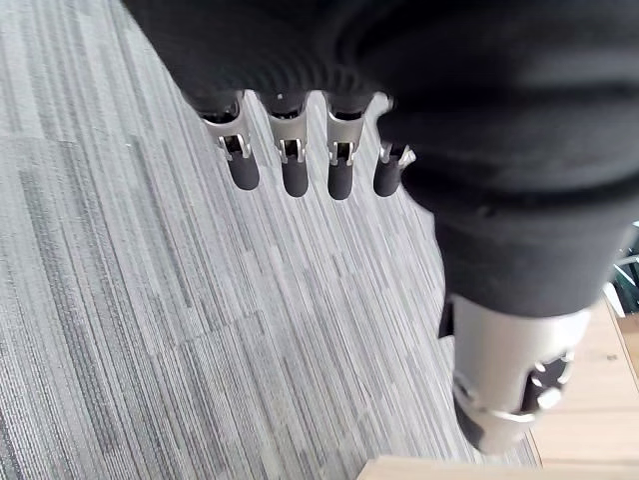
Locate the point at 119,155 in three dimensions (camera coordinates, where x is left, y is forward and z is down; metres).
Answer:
(0.454, 0.657, -0.202)

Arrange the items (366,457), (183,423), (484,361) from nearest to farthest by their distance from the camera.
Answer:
1. (484,361)
2. (183,423)
3. (366,457)

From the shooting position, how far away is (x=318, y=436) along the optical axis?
86.5 cm

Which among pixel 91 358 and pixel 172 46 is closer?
pixel 172 46

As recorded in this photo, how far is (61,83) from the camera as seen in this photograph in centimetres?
60.6

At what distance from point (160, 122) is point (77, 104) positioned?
0.17m

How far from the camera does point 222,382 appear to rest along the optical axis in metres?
0.69

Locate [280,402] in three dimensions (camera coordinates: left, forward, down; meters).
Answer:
(0.129, 0.798, 0.402)

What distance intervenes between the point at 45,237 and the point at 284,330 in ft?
1.86

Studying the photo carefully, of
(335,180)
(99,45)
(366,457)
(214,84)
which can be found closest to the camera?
(214,84)

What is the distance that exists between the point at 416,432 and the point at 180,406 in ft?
3.52

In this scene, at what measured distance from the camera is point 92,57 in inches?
26.39

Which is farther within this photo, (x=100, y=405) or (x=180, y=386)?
(x=180, y=386)

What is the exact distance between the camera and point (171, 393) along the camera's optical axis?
600 millimetres

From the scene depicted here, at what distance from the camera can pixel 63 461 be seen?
1.483 ft

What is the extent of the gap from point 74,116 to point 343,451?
109.3cm

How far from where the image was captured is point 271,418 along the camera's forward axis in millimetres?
764

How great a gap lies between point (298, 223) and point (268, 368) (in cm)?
49.3

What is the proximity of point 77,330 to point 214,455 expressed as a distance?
36.4 cm

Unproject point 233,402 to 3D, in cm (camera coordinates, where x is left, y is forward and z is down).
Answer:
(22.1, 69.7, 35.1)

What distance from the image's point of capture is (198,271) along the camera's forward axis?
720 mm

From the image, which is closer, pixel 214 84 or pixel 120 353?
pixel 214 84

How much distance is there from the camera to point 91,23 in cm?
68.9
